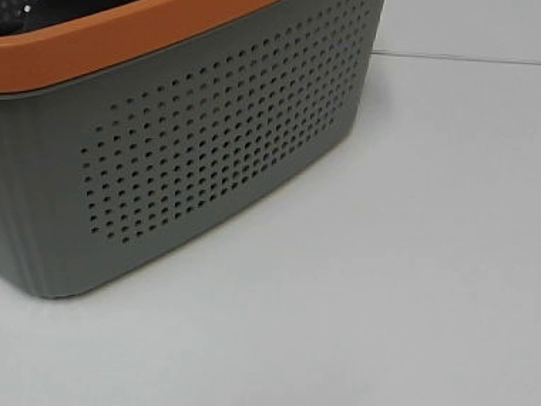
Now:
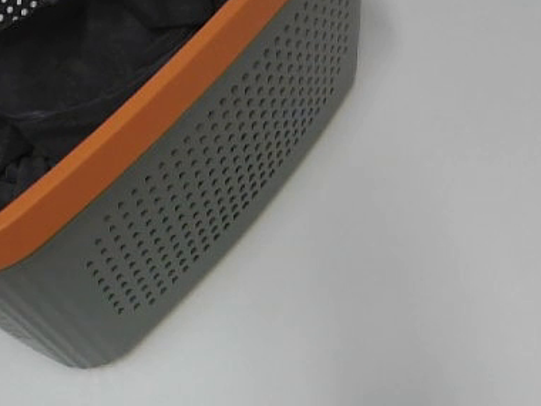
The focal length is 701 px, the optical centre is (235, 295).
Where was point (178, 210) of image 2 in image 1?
[176, 146]
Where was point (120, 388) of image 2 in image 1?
[70, 324]
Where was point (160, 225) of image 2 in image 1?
[156, 152]
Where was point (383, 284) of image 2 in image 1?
[348, 287]
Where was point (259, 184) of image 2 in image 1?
[251, 172]
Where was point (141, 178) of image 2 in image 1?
[155, 85]
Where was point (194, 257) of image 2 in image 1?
[176, 212]
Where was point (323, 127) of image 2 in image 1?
[316, 157]
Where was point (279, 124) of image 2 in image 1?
[282, 118]
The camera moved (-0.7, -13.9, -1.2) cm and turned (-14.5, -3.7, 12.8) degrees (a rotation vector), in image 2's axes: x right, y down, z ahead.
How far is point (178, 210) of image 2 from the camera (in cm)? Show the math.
Same point in image 1: (176, 146)
Lens distortion: small
Corrected for the turn = (176, 146) rotated by (14.5, 3.7, -12.8) degrees = (163, -38)
Parallax in y = -38 − 210 = -248 px
Pixels from centre = -38 − 295 = -333 px
Depth = (focal length × move down − pixels from centre × move ahead) / parallax = (701 × (-13.9) − (-333) × (-1.2)) / (-248) = (-9743.9 − 399.6) / (-248) = -10143.5 / (-248) = 40.9 cm
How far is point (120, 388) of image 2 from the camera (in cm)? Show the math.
Same point in image 1: (70, 324)
Lens distortion: small
Corrected for the turn = (70, 324) rotated by (14.5, 3.7, -12.8) degrees = (105, 178)
Parallax in y = 178 − 388 = -210 px
Pixels from centre = 178 − 295 = -117 px
Depth = (focal length × move down − pixels from centre × move ahead) / parallax = (701 × (-13.9) − (-117) × (-1.2)) / (-210) = (-9743.9 − 140.4) / (-210) = -9884.3 / (-210) = 47.1 cm
